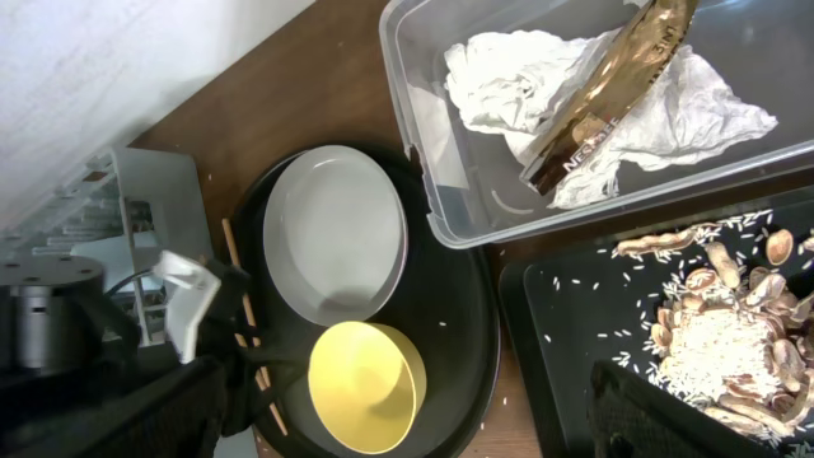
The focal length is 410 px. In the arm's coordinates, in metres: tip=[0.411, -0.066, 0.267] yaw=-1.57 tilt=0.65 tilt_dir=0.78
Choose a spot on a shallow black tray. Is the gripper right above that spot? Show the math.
Shallow black tray: at (445, 293)
Spot straight below the gripper: (563, 278)
Gap right in the picture ≈ -0.104 m
Gap up in the picture ≈ -0.019 m
Picture right, in the arm's axes = (cos(yaw), sin(yaw)) = (cos(-1.57), sin(-1.57)) = (0.001, -1.000)
Picture up, in the arm's axes = (-sin(yaw), cos(yaw)) = (1.000, 0.001)
Move = gap right × picture right + gap up × picture up = -0.104 × (0.001, -1.000) + (-0.019) × (1.000, 0.001) = (-0.019, 0.104) m
New position = tip + move = (0.411, -0.066) + (-0.019, 0.104) = (0.392, 0.038) m
Distance to move = √((-0.019)² + 0.104²) = 0.106 m
Lined up (within 0.02 m)? 0.106 ≥ 0.02, so no
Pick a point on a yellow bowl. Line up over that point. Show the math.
Yellow bowl: at (365, 369)
Spot straight below the gripper: (563, 278)
Gap right in the picture ≈ -0.192 m
Gap up in the picture ≈ -0.104 m
Picture right, in the arm's axes = (cos(yaw), sin(yaw)) = (cos(-1.57), sin(-1.57)) = (0.001, -1.000)
Picture up, in the arm's axes = (-sin(yaw), cos(yaw)) = (1.000, 0.001)
Move = gap right × picture right + gap up × picture up = -0.192 × (0.001, -1.000) + (-0.104) × (1.000, 0.001) = (-0.104, 0.192) m
New position = tip + move = (0.411, -0.066) + (-0.104, 0.192) = (0.307, 0.126) m
Distance to move = √((-0.104)² + 0.192²) = 0.218 m
Lined up before moving (within 0.02 m)? 0.218 ≥ 0.02, so no
